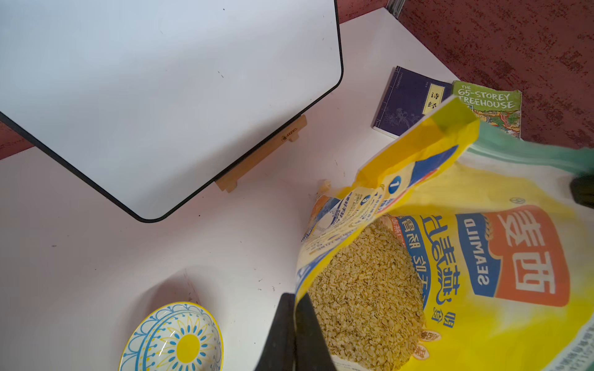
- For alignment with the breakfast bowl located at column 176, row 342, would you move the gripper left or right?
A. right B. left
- B.
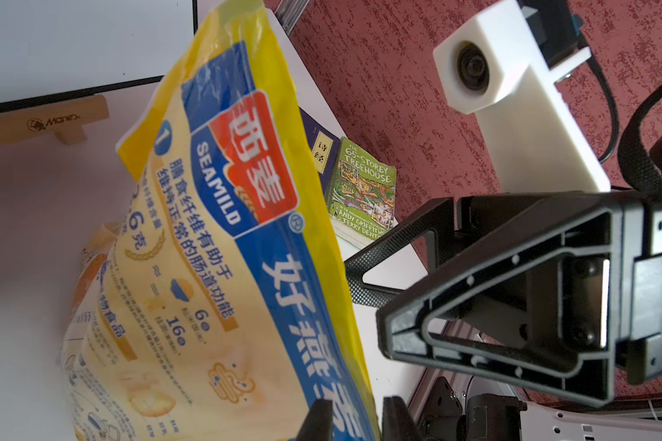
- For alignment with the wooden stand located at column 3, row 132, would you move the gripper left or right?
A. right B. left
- B.
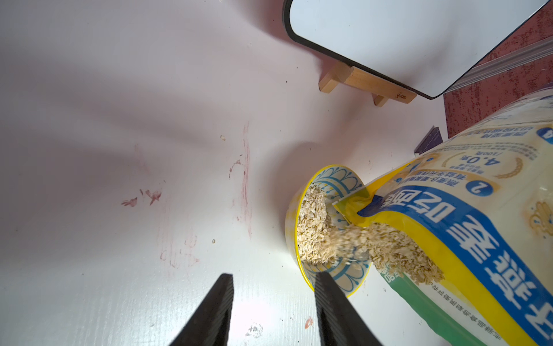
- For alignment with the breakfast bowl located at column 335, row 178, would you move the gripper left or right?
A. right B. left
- A.
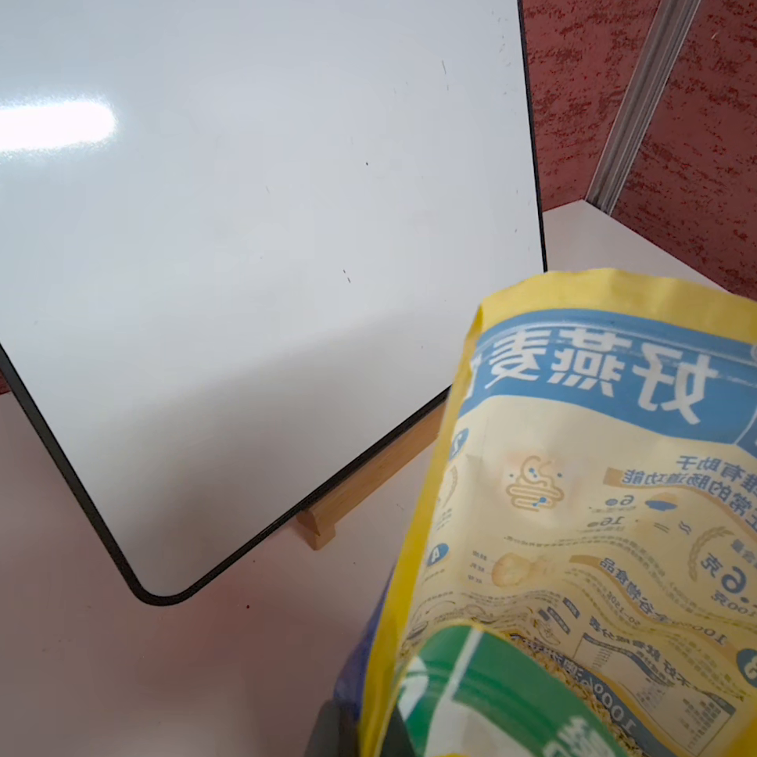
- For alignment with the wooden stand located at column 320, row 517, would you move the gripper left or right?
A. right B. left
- B.
